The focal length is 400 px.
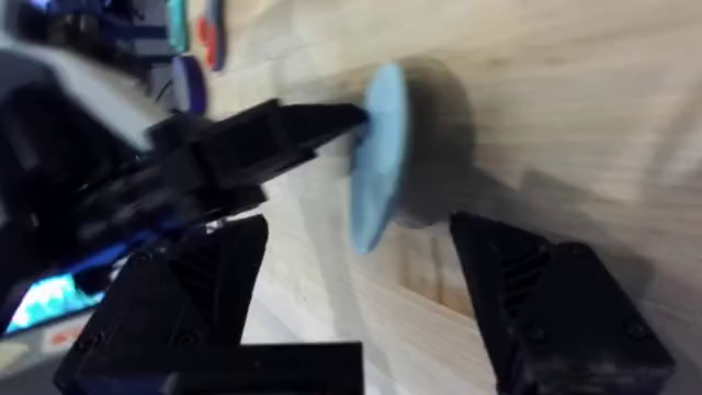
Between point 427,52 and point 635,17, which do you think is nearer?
point 635,17

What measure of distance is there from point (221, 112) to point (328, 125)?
365 millimetres

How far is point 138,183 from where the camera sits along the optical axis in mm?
251

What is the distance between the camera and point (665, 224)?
148 mm

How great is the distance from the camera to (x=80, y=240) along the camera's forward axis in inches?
10.14

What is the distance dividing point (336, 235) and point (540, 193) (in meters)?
0.20

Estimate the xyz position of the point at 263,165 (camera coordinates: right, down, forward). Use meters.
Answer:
(-0.056, -0.016, 0.245)

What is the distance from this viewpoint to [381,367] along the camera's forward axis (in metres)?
0.34

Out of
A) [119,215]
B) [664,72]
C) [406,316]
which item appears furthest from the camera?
[406,316]

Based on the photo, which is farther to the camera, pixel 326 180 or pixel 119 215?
pixel 326 180

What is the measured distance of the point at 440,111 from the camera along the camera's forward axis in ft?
0.76

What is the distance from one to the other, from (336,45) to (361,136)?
0.259 ft

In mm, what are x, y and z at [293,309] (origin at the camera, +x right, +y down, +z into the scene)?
(-75, 143, 483)

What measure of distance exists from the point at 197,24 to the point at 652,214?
59.7 centimetres

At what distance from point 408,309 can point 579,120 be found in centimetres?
17.8

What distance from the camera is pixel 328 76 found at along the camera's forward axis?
321 mm

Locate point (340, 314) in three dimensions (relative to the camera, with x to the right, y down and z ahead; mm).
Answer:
(-14, 117, 382)

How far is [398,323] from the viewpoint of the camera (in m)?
0.30

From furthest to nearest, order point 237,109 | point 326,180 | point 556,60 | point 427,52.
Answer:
point 237,109 > point 326,180 > point 427,52 > point 556,60

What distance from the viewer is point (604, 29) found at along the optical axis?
0.15 metres

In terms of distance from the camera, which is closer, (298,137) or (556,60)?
(556,60)

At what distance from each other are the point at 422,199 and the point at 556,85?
0.11 m

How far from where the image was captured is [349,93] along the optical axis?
30.1 cm
